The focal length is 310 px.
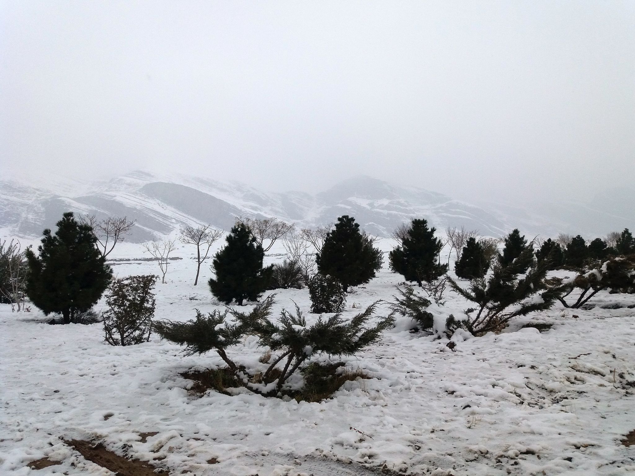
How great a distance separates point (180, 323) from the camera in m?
5.26

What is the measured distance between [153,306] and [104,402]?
476cm

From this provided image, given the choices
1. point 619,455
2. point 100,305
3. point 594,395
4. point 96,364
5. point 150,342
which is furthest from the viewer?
point 100,305

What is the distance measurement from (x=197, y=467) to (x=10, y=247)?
1963 cm

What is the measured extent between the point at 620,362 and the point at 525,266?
1149 centimetres

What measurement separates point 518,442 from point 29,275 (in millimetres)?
14485

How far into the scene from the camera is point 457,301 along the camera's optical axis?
13531 millimetres

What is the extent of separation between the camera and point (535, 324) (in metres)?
7.45

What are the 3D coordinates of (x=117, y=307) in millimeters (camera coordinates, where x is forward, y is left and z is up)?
(8078, 5268, -1827)

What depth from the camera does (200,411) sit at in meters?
3.91

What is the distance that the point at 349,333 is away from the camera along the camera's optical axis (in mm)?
4641

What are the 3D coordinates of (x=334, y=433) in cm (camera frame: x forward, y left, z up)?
(340, -18, -217)

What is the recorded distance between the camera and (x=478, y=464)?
2723 millimetres

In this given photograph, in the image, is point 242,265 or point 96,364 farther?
point 242,265

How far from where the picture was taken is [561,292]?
7754mm

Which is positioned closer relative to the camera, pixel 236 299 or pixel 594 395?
pixel 594 395

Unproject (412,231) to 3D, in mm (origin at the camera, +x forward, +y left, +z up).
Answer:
(22469, -6991, 512)

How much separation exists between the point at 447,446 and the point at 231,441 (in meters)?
2.22

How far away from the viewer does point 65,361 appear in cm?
592

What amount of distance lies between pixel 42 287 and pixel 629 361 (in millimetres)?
15302

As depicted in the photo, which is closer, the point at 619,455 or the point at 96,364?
the point at 619,455

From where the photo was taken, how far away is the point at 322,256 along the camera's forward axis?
20.6 meters

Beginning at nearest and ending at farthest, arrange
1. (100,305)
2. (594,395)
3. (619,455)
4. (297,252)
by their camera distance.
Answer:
(619,455), (594,395), (100,305), (297,252)
